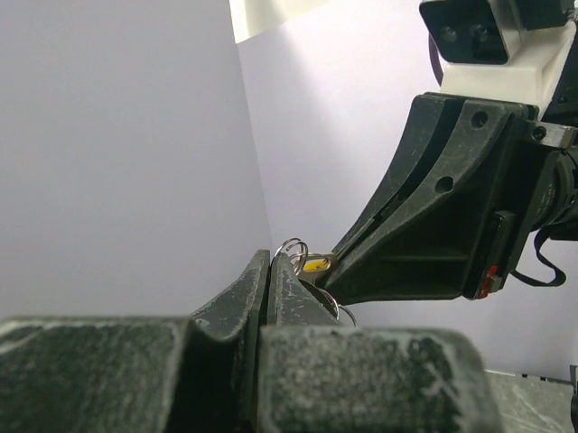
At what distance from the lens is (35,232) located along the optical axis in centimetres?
62.8

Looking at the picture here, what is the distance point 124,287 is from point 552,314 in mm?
860

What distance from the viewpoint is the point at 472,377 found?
32 millimetres

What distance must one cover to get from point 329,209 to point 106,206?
52.9cm

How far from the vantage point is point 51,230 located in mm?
646

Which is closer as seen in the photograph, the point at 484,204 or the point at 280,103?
the point at 484,204

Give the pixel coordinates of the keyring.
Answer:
(291, 245)

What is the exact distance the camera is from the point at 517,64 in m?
0.168

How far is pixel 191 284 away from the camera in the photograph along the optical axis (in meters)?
0.876

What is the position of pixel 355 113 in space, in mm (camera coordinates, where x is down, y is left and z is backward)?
(-255, -162, -851)

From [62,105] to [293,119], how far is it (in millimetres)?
535

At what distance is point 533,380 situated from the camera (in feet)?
2.145

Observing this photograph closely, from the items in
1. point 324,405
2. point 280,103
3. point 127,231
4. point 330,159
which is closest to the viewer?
point 324,405

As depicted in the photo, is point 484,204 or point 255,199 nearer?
point 484,204

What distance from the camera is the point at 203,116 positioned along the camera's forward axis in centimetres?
90.4

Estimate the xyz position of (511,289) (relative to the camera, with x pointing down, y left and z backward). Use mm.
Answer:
(142, -452, -709)

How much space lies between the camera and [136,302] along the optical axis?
2.509ft

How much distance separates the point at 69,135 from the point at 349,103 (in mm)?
609
